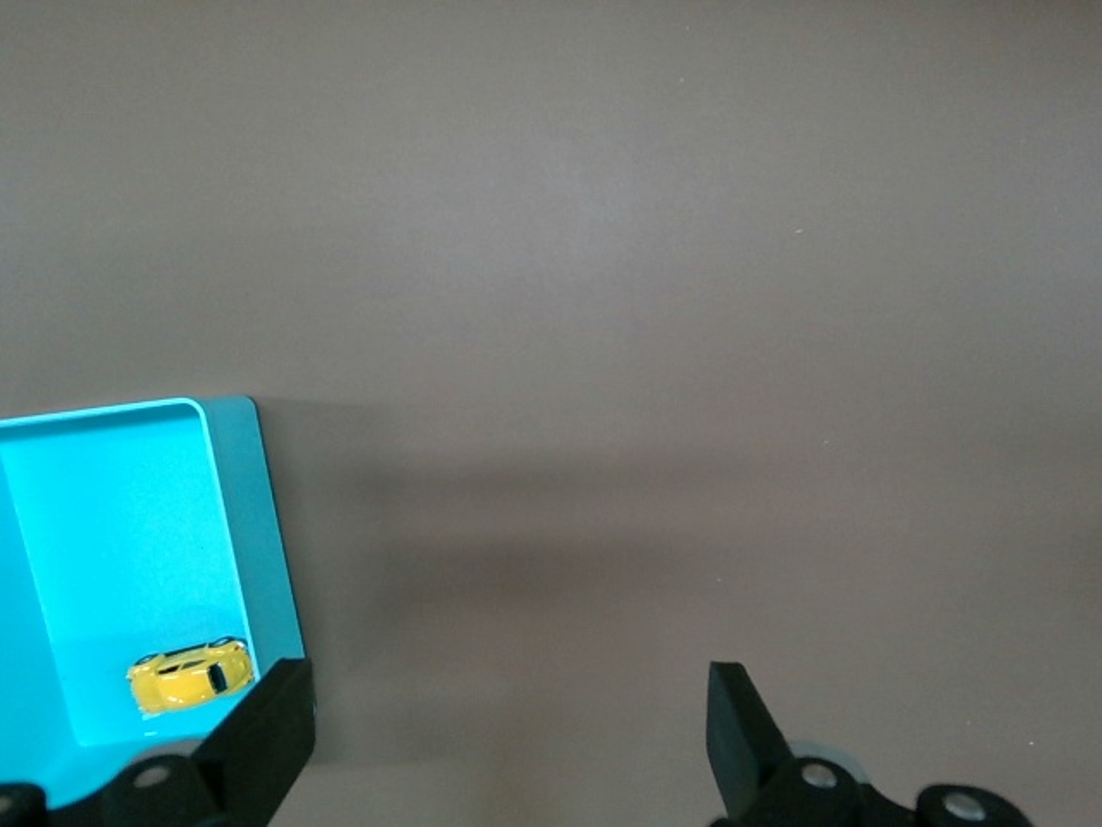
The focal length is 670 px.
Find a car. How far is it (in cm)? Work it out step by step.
Location: (190, 677)
Opposite edges: (185, 649), (198, 705)
Span in pixels = √((198 − 185)² + (705 − 649)²) = 57 px
Physical span ≈ 5.0 cm
Distance = focal length × physical span / span in pixels = 670 × 5.0 / 57 = 58.8 cm
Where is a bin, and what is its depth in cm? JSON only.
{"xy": [121, 517], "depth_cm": 57.9}
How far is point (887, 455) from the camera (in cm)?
58.1
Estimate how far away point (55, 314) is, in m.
0.55
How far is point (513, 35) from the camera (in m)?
0.52
